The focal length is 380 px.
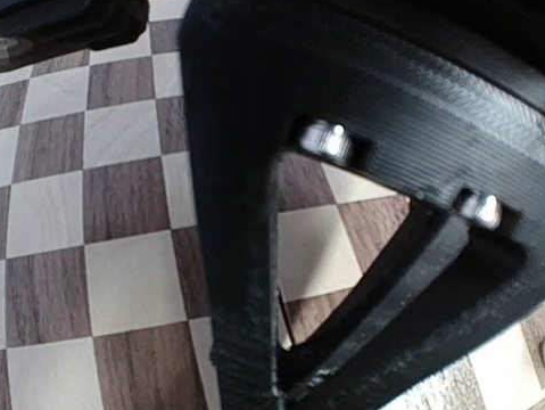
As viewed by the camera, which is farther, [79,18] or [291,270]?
[291,270]

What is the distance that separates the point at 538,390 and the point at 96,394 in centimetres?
15.3

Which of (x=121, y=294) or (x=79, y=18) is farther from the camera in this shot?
(x=121, y=294)

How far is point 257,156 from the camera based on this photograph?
1.60 inches

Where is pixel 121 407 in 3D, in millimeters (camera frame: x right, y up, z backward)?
(-42, -56, -91)

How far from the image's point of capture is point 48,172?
0.125 m

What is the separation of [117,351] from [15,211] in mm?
64

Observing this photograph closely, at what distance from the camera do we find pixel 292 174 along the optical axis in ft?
0.455

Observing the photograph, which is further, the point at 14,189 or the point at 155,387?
the point at 14,189

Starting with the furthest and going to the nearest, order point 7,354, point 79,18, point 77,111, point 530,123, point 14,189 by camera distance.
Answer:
1. point 77,111
2. point 14,189
3. point 7,354
4. point 79,18
5. point 530,123

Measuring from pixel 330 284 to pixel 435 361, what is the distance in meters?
0.068

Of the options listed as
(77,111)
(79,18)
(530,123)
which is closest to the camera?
(530,123)

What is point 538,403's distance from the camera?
106 mm

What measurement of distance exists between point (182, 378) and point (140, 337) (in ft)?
0.056

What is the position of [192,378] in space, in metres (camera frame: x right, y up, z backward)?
(-0.022, -0.049, -0.098)

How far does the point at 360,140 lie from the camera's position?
4.0 centimetres

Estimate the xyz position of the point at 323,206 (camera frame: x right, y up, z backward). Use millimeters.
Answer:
(18, -1, -134)

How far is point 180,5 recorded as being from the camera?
189mm

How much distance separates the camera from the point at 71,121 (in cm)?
13.9

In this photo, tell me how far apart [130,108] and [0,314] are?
0.303 ft

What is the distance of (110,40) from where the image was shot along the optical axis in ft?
0.235

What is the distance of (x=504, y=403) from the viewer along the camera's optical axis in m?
0.105

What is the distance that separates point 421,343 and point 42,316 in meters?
0.105
